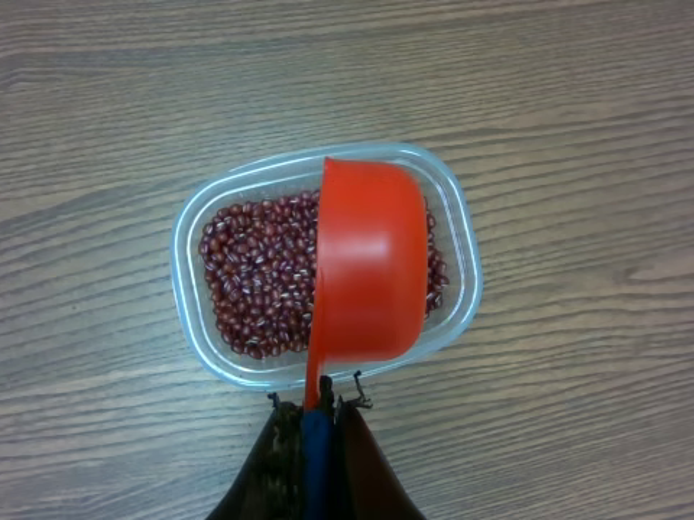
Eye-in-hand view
The camera sees the spot at pixel (36, 213) at a depth of 0.295 m.
From where the picture was taken, the spot at pixel (203, 457) is about 0.295 m away.
Relative to the camera, the spot at pixel (541, 35) sits at a depth of 0.350 m.
